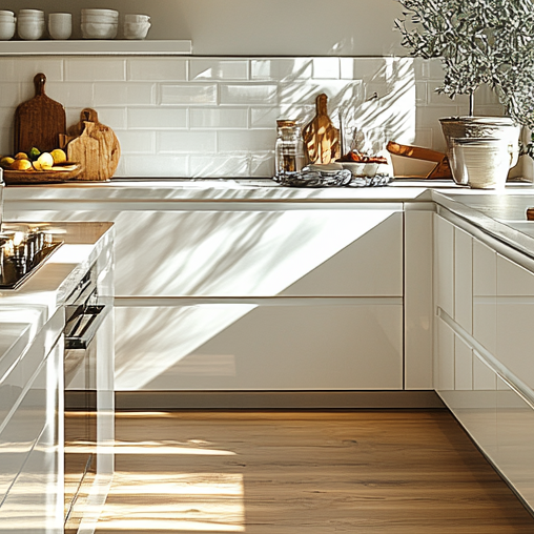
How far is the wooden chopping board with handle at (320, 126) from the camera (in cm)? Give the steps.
Edge pixels: (317, 95), (331, 162)
Physical size ~ 30.3 cm
Size in pixels = sqrt((331 - 317)**2 + (162 - 95)**2) = 68 px
Focal length ~ 1160 px
Distance from the camera = focal length * physical size / size in pixels = 1160 * 30.3 / 68 = 516.9 cm
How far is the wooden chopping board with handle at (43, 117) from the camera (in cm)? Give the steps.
Edge pixels: (42, 72), (41, 150)
Physical size ~ 34.3 cm
Size in pixels = sqrt((42 - 41)**2 + (150 - 72)**2) = 78 px
Distance from the camera = focal length * physical size / size in pixels = 1160 * 34.3 / 78 = 510.1 cm
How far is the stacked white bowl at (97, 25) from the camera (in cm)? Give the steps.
Edge pixels: (80, 24), (117, 24)
Physical size ~ 16.2 cm
Size in pixels = 117 - 80 = 37 px
Distance from the camera = focal length * physical size / size in pixels = 1160 * 16.2 / 37 = 507.9 cm
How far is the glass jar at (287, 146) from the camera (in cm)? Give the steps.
Edge pixels: (287, 119), (284, 180)
Physical size ~ 25.6 cm
Size in pixels = sqrt((287 - 284)**2 + (180 - 119)**2) = 61 px
Distance from the camera = focal length * physical size / size in pixels = 1160 * 25.6 / 61 = 486.8 cm
